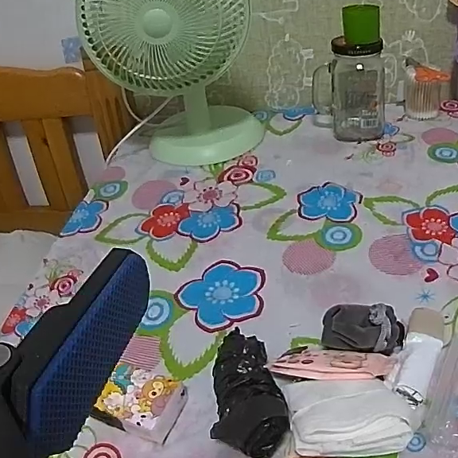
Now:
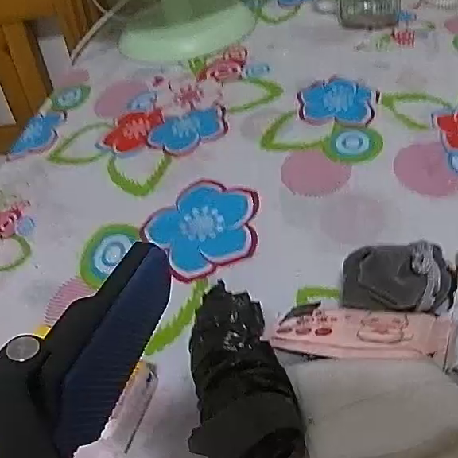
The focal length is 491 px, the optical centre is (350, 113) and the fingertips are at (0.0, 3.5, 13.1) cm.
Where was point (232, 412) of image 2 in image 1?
[241, 408]
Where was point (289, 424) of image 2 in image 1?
[279, 413]
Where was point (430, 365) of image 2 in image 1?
[379, 384]
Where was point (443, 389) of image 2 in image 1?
[383, 395]
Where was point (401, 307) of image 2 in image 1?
[362, 348]
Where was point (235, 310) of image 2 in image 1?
[246, 346]
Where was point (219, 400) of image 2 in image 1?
[233, 402]
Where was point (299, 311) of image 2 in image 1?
[292, 351]
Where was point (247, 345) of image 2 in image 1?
[254, 369]
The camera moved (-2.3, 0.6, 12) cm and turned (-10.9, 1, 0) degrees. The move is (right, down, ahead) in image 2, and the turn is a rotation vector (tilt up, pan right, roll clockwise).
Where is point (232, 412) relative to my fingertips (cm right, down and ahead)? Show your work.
Same point in image 1: (241, 408)
Lens distortion: too large to triangulate
Depth by eye ≈ 17.5 cm
Right of the camera ≈ -5.0 cm
Down from the camera ≈ 12.6 cm
Offset = (right, down, depth) - fingertips = (-5.0, 12.6, 17.5) - (0.0, 3.5, 13.1) = (-5.0, 9.1, 4.4) cm
Between the fingers? no
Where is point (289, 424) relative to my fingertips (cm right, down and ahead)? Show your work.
Same point in image 1: (279, 413)
Lens distortion: too large to triangulate
Depth by eye ≈ 17.0 cm
Right of the camera ≈ -2.5 cm
Down from the camera ≈ 12.7 cm
Offset = (right, down, depth) - fingertips = (-2.5, 12.7, 17.0) - (0.0, 3.5, 13.1) = (-2.5, 9.2, 3.9) cm
Between the fingers? no
